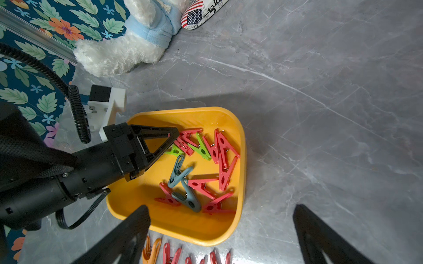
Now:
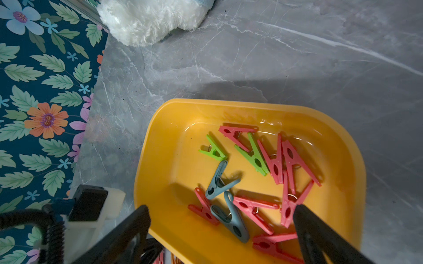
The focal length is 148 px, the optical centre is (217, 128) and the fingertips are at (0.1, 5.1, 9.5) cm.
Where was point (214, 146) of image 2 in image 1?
[174, 146]
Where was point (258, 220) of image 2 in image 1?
[206, 192]
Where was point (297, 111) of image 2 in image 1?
[220, 111]
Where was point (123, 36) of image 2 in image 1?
[95, 70]
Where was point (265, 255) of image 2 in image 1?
[211, 216]
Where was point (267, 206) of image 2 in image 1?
[210, 179]
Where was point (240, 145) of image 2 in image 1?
[191, 142]
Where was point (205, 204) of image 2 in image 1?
[167, 192]
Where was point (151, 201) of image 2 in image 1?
[125, 203]
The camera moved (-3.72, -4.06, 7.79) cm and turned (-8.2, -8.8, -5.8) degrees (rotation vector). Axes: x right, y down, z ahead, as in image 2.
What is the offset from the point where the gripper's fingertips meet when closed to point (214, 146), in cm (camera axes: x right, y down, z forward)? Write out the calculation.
Same point in image 1: (174, 146)
Lens distortion: small
With the camera's turn undone = (174, 146) rotated by (8.2, 8.8, 5.8) degrees = (197, 121)
Shift in y = 121 - 146 = -25 px
Pixels from centre = 121 - 128 = -7 px
Depth = (focal length * move down - pixels from centre * move ahead) / shift = (148 * (-4.06) - (-7) * 7.79) / (-25) = (-600.88 - (-54.53)) / (-25) = -546.35 / (-25) = 21.9 cm
Right of the camera ≈ -0.4 cm
Down from the camera ≈ 2.5 cm
From the fingertips = (right, down, depth) - fingertips = (-0.4, 2.5, 21.9) - (0.1, 5.1, 9.5) = (-0.5, -2.6, 12.4) cm
Between the fingers? no
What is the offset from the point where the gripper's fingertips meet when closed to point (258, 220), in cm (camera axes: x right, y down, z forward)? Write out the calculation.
Same point in image 1: (206, 192)
Lens distortion: small
With the camera's turn undone = (206, 192) rotated by (8.2, 8.8, 5.8) degrees = (224, 168)
Shift in y = 168 - 220 = -52 px
Pixels from centre = 168 - 128 = 40 px
Depth = (focal length * move down - pixels from centre * move ahead) / shift = (148 * (-4.06) - 40 * 7.79) / (-52) = (-600.88 - 311.6) / (-52) = -912.48 / (-52) = 17.5 cm
Right of the camera ≈ 4.9 cm
Down from the camera ≈ 10.1 cm
From the fingertips = (right, down, depth) - fingertips = (4.9, 10.1, 17.5) - (0.1, 5.1, 9.5) = (4.8, 5.0, 8.0) cm
Between the fingers? no
